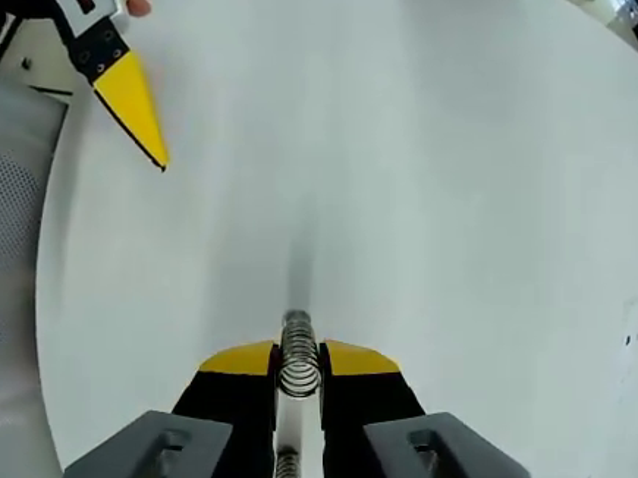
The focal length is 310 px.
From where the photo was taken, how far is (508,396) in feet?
0.615

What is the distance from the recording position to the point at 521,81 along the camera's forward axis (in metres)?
0.220

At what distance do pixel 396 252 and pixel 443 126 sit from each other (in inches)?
3.91

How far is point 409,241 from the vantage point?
19.2cm

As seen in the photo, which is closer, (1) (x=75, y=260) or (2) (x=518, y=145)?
(1) (x=75, y=260)

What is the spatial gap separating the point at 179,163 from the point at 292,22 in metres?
0.143

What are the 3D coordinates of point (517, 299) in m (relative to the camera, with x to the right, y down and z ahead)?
(0.148, 0.048, 0.196)

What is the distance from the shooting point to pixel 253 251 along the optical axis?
18.2 centimetres

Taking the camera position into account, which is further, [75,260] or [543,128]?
[543,128]

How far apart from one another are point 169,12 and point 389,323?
0.993 ft

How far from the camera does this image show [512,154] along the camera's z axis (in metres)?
0.208

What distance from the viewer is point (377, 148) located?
0.645 feet

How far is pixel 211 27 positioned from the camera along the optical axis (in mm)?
197

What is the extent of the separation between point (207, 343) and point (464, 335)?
166 mm

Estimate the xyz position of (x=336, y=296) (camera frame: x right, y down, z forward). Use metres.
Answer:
(0.011, 0.035, 0.184)

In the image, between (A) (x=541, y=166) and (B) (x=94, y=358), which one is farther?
(A) (x=541, y=166)

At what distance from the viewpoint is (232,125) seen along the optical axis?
0.189 meters
